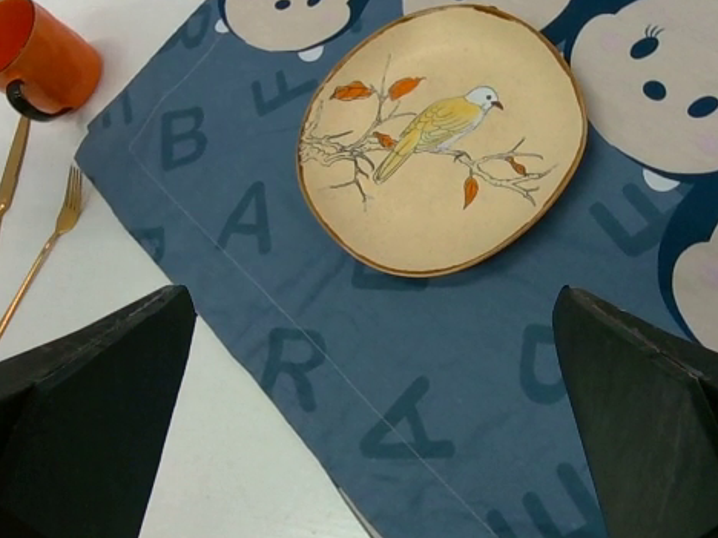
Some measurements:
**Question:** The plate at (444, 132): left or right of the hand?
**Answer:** Right.

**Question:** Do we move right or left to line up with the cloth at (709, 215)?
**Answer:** Right.

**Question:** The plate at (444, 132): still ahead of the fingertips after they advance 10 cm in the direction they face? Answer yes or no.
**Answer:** Yes.

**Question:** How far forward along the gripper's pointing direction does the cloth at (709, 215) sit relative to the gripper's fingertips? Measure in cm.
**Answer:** 14.9 cm.

